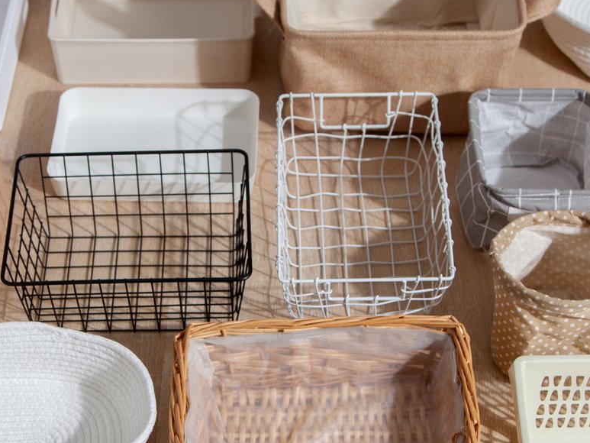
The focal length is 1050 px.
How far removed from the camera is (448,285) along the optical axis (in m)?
1.60

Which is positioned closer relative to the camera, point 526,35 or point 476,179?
point 476,179

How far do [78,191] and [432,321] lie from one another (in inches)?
27.7

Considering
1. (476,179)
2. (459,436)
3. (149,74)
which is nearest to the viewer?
(459,436)

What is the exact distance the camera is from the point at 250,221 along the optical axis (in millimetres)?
1786

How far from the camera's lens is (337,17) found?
2153 millimetres

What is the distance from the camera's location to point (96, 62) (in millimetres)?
2007

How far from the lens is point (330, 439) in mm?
1541

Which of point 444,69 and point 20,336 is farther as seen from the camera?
point 444,69

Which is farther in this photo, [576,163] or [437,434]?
[576,163]

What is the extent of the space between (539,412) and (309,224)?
0.53m

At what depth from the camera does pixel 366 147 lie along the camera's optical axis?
1976 millimetres

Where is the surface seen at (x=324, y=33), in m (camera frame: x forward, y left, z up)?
(1.78, -0.05, 0.31)

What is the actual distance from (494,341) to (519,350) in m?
0.06

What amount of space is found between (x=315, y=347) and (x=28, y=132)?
773 millimetres

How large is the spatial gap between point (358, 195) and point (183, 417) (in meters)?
0.66

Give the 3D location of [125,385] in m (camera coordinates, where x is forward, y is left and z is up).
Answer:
(1.51, 0.25, -0.24)

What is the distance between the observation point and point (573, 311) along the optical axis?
1470mm

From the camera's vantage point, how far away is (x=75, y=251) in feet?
5.85

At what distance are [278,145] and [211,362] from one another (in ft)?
1.48

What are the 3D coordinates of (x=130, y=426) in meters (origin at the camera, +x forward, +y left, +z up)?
(1.47, 0.23, -0.29)

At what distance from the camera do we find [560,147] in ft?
6.17

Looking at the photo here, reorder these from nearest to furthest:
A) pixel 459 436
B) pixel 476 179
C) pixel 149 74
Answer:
1. pixel 459 436
2. pixel 476 179
3. pixel 149 74
